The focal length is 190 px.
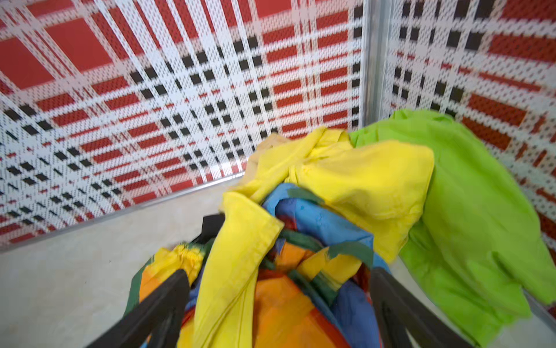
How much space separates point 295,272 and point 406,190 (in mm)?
167

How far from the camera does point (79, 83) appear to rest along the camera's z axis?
38.7 cm

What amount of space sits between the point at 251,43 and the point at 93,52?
0.30 meters

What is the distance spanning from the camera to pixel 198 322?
187 millimetres

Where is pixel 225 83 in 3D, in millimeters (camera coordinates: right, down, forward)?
(-128, -184, 442)

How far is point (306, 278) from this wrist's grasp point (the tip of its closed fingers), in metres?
0.14

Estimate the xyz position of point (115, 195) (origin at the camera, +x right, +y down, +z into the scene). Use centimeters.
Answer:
(-47.7, 7.0, 55.8)

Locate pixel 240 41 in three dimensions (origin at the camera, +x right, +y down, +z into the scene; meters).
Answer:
(-0.084, -0.246, 0.399)

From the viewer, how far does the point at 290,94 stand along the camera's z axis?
1.578 ft

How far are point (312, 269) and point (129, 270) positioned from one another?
1.272ft

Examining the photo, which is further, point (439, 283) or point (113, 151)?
point (113, 151)

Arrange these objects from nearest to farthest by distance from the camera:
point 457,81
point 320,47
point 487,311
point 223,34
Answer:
point 487,311 → point 457,81 → point 223,34 → point 320,47

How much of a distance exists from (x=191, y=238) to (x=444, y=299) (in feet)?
1.39

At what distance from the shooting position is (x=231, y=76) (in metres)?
0.44

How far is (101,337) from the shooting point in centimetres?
6.4

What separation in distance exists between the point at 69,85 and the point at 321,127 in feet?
1.72

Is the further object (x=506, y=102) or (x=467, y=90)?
(x=467, y=90)

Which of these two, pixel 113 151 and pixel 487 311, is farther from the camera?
pixel 113 151

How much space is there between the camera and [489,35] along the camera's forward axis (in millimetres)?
240

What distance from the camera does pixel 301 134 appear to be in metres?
0.55

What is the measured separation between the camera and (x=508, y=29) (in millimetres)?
221

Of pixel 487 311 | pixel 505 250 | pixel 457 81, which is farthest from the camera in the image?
pixel 457 81

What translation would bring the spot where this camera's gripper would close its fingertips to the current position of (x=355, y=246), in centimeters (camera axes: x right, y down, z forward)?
(7.8, 2.4, 10.9)

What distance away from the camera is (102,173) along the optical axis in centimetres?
51.1

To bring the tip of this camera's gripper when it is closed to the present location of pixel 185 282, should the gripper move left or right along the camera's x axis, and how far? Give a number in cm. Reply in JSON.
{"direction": "left", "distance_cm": 4.5}

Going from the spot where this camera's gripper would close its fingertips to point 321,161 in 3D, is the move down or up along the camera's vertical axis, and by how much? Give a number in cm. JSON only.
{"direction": "up", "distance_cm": 6.3}

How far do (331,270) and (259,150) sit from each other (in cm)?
38.2
